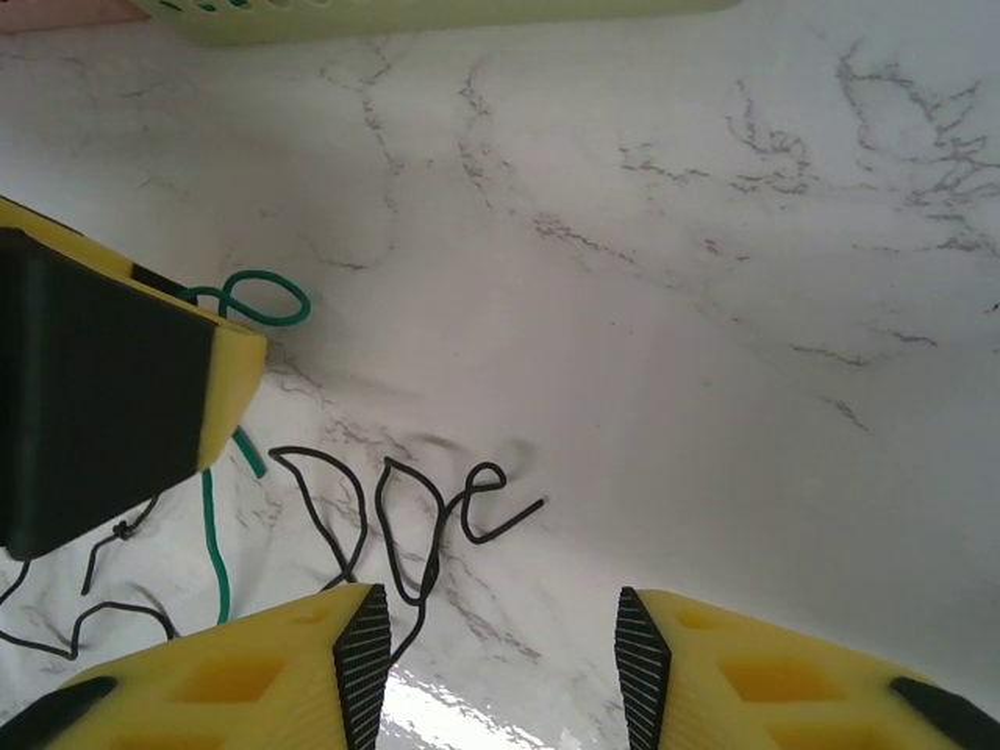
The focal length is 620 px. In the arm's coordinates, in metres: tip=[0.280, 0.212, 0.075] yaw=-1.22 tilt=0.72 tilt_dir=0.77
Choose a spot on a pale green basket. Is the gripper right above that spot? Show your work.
Pale green basket: pixel (213, 22)
Going straight down, the gripper lands at: (592, 569)
Error right in the picture: about -0.119 m
Error up in the picture: about 0.176 m
Picture right, in the arm's axes = (cos(yaw), sin(yaw)) = (cos(-1.22), sin(-1.22)) = (0.344, -0.939)
Picture up, in the arm's axes = (-sin(yaw), cos(yaw)) = (0.939, 0.344)
Move = error right * picture right + error up * picture up = -0.119 * (0.344, -0.939) + 0.176 * (0.939, 0.344) = (0.124, 0.172) m
Target = tip + move = (0.280, 0.212) + (0.124, 0.172) = (0.404, 0.384) m
Length of the move = sqrt(0.124^2 + 0.172^2) = 0.212 m
Lined up (within 0.02 m)? 0.212 >= 0.02, so no
